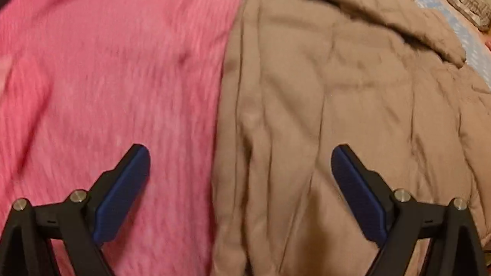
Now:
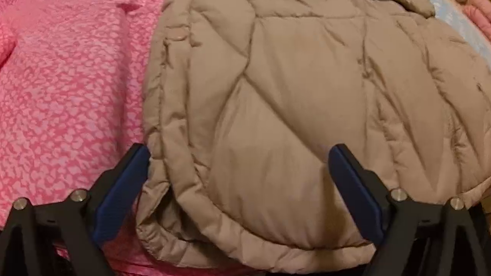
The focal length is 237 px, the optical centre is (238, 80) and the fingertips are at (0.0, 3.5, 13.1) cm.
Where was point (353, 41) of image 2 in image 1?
[404, 115]
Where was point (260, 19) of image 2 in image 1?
[328, 94]
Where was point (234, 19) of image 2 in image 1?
[307, 97]
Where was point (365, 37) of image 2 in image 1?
[413, 109]
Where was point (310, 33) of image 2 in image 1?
[371, 111]
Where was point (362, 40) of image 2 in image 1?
[411, 113]
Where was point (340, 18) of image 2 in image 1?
[394, 87]
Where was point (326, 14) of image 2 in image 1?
[382, 81]
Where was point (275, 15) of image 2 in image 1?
[340, 88]
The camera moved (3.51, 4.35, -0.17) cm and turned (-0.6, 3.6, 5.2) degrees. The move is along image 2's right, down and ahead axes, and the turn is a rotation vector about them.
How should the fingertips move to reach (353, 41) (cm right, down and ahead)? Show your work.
Same point in image 1: (404, 115)
Lens distortion: too large to triangulate
Depth ≈ 14.1 cm
Right of the camera ≈ 7.5 cm
Down from the camera ≈ -2.6 cm
From the fingertips = (right, down, depth) − fingertips = (7.5, -2.6, 14.1) − (0.0, 3.5, 13.1) = (7.5, -6.1, 1.0) cm
Between the fingers? no
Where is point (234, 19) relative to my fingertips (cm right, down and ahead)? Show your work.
Same point in image 1: (307, 97)
Lens distortion: small
Without the rotation = (307, 97) rotated by (0.6, -3.6, -5.2) degrees = (292, 89)
Parallax in y = 89 − 19 = 70 px
Pixels from centre = 89 − 80 = 9 px
Depth = (focal length × move down − pixels from centre × move ahead) / parallax = (237 × 4.35 − 9 × (-0.17)) / 70 = (1030.95 − (-1.53)) / 70 = 1032.48 / 70 = 14.7 cm
Right of the camera = (x − centre x) × depth / focal length = (234 − 238) × 14.7 / 237 = -0.2 cm
Down from the camera = (y − centre y) × depth / focal length = (19 − 80) × 14.7 / 237 = -3.8 cm
From the fingertips = (right, down, depth) − fingertips = (-0.2, -3.8, 14.7) − (0.0, 3.5, 13.1) = (-0.2, -7.3, 1.6) cm
Between the fingers? no
